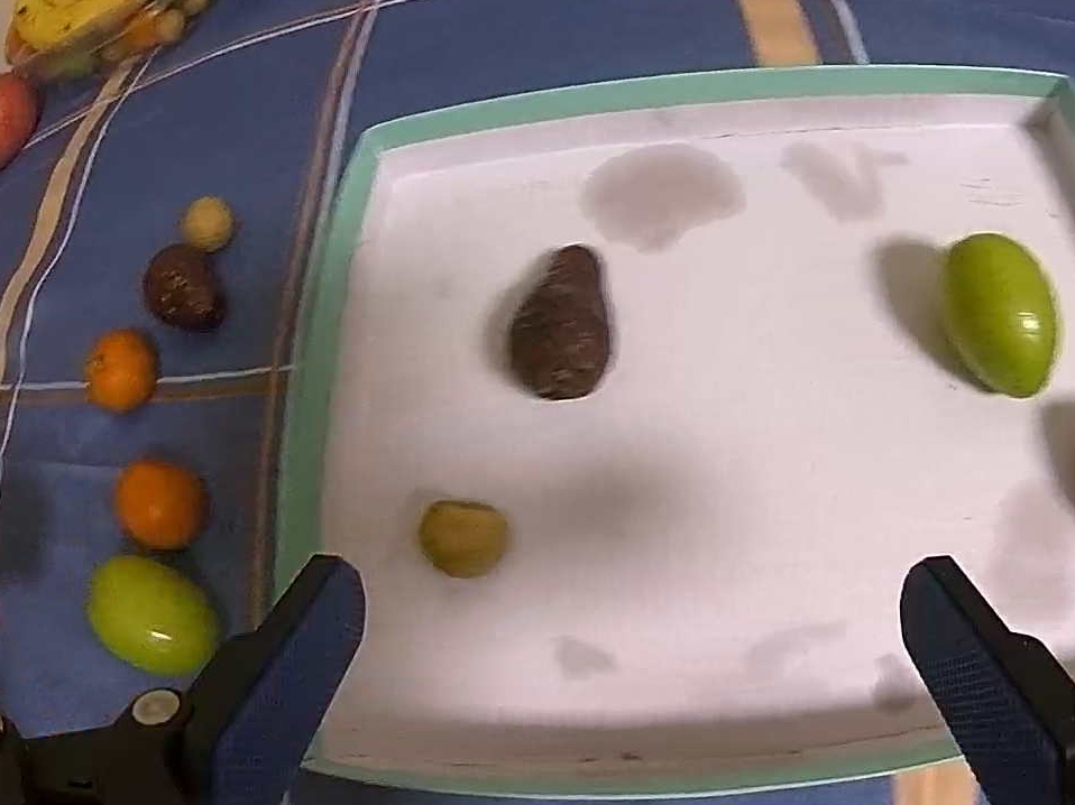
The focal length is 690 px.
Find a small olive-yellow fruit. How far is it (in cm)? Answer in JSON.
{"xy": [462, 537], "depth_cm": 18.3}
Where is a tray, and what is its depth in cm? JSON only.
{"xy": [317, 388], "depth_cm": 20.8}
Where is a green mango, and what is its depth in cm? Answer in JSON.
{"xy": [999, 315], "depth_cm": 18.1}
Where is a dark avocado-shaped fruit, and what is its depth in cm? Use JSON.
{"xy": [562, 324], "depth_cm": 19.5}
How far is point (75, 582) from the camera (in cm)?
21.2
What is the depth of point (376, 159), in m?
0.25
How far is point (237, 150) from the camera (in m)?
0.29
